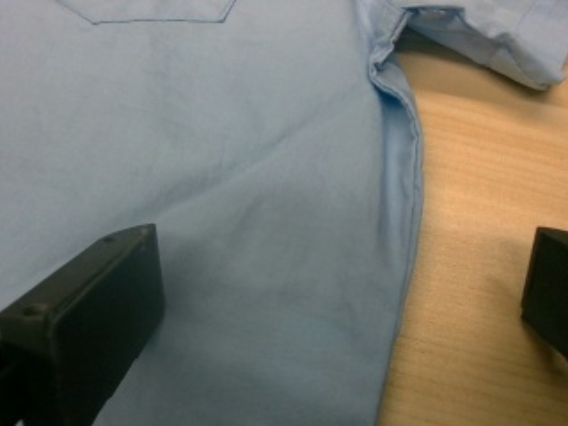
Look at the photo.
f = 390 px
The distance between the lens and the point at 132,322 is 7 cm.
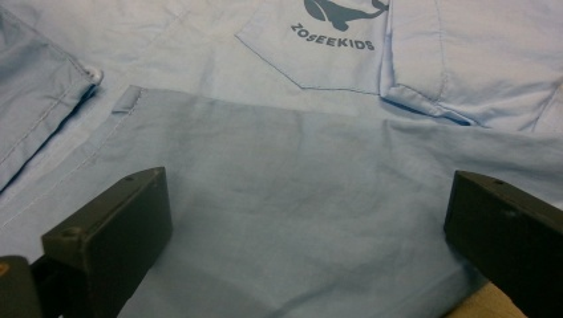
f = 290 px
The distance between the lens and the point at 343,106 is 12 cm.
